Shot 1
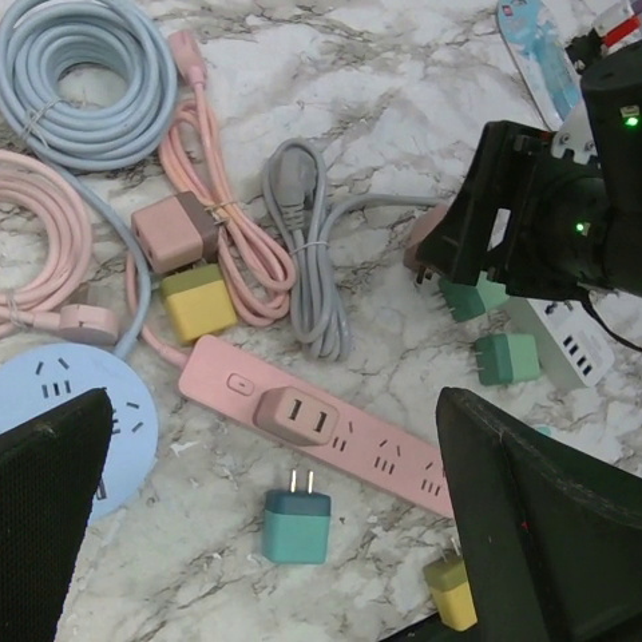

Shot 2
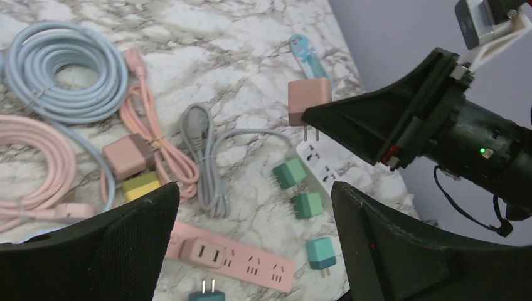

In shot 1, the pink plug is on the left.
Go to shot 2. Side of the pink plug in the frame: left.
